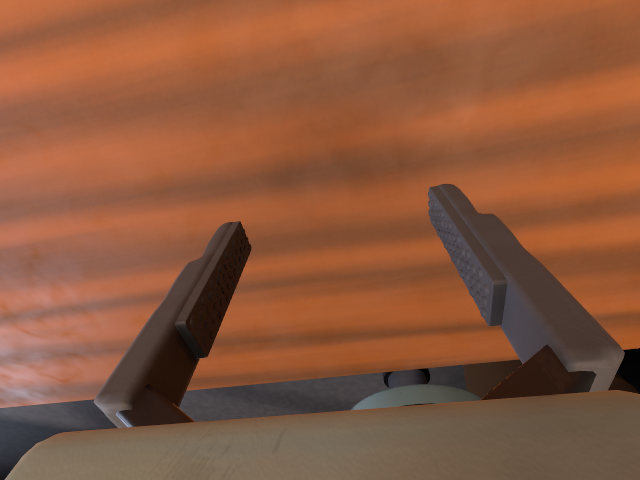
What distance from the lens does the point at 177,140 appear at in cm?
18.2

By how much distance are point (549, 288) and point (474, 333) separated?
0.720ft

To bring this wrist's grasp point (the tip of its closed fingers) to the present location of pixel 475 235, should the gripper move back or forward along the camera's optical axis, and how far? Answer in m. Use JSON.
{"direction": "back", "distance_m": 0.044}

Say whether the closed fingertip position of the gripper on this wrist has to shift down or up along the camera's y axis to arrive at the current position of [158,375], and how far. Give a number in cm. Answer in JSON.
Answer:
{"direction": "down", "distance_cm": 4.3}

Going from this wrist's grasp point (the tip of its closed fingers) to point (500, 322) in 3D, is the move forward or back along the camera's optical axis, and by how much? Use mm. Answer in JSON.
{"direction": "back", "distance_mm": 54}

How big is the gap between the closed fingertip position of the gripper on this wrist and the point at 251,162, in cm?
8.2

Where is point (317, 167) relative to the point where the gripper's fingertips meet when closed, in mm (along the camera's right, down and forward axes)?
(-8, -36, 53)

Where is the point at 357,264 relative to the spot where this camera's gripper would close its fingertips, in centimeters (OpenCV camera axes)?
(2.2, 2.7, 9.2)

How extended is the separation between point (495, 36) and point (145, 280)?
0.276 metres

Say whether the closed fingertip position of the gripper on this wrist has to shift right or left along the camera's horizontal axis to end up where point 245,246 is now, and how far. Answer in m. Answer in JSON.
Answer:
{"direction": "left", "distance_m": 0.039}

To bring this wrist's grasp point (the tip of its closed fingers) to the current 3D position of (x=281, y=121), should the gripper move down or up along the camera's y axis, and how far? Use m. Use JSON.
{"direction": "up", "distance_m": 0.059}

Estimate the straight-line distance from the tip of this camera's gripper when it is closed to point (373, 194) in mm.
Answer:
70

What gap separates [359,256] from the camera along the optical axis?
0.729ft

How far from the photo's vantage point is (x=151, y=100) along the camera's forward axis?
17.1 centimetres

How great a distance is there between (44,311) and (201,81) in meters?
0.252

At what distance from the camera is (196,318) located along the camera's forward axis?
0.090 meters

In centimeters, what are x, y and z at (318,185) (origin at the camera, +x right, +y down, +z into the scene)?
(-0.1, -3.5, 19.4)

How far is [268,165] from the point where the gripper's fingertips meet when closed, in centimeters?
7.5

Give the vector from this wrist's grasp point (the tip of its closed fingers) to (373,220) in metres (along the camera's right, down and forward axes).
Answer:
(0.030, -0.004, 0.071)

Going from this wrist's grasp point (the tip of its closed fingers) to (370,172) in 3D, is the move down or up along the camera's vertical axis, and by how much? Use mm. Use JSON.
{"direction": "up", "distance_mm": 33}
